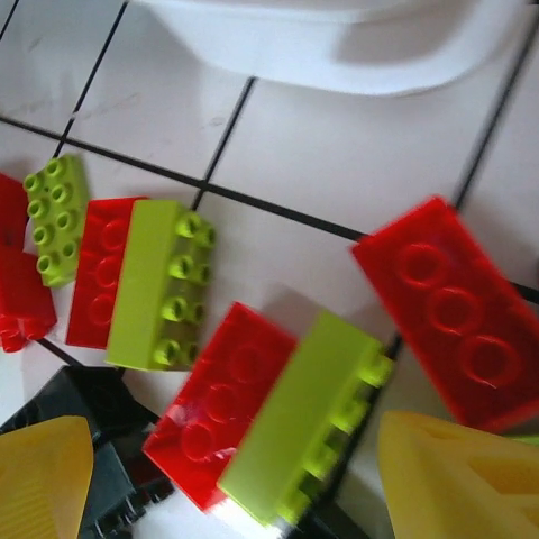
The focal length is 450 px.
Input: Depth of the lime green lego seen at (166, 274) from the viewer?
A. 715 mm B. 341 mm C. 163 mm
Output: C
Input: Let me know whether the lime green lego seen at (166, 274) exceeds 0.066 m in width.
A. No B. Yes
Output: A
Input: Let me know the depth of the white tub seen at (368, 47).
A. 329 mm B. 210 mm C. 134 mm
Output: C
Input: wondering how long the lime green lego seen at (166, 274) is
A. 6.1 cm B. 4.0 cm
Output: A
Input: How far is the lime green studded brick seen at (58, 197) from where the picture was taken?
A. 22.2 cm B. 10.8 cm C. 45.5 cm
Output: A
